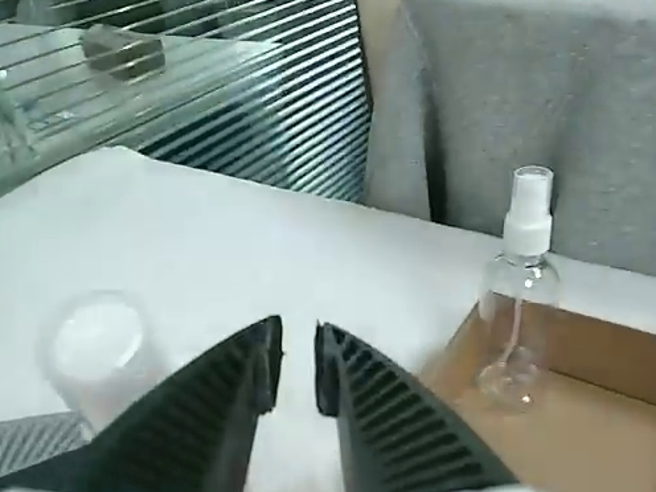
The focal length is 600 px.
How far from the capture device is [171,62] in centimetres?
90.3

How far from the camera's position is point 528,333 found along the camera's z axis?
0.358m

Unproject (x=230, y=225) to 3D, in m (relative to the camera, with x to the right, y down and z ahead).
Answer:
(-0.096, -0.020, 0.587)

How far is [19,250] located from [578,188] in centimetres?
51.5

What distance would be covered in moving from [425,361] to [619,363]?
118 millimetres

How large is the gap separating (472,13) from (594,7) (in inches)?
3.43

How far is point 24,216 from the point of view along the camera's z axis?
645 mm

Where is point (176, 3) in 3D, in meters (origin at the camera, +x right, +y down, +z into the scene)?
(-0.227, -0.363, 0.885)

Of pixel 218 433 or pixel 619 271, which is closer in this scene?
pixel 218 433

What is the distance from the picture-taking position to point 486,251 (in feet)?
1.683

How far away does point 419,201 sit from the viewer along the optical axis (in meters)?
0.570

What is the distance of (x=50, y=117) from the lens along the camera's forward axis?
2.500 ft

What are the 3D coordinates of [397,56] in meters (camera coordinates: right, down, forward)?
(0.059, -0.163, 0.513)

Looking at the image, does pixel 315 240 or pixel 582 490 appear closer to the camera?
pixel 582 490

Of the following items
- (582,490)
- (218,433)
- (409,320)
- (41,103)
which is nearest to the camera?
(218,433)

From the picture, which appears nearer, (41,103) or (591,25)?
(591,25)

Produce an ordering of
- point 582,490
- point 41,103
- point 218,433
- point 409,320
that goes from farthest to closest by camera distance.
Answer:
point 41,103 → point 409,320 → point 582,490 → point 218,433

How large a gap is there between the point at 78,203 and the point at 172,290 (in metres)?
0.227

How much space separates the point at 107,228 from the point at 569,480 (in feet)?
1.543

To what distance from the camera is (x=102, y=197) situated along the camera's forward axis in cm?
66.3

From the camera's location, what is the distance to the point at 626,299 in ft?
1.459

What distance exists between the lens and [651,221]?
0.447 m

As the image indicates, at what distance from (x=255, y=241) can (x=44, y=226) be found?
23.8 cm
